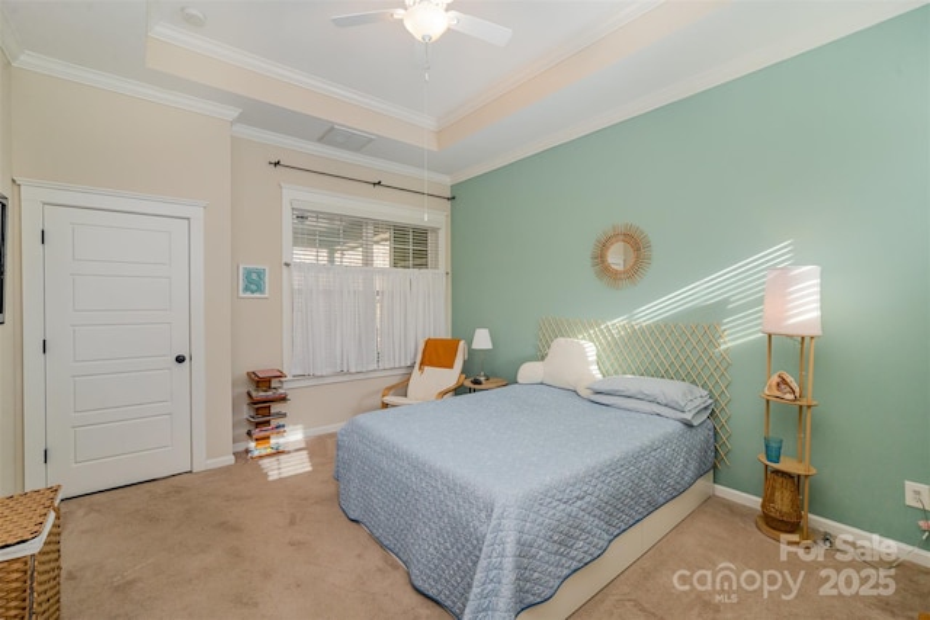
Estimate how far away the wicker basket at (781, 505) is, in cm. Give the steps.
Opposite edges: (782, 471), (782, 532)
True size: about 32.5 cm
Size in the image = 532 - 471 = 61 px
Focal length: about 410 px
Depth = focal length * true size / size in the image = 410 * 32.5 / 61 = 218.4 cm
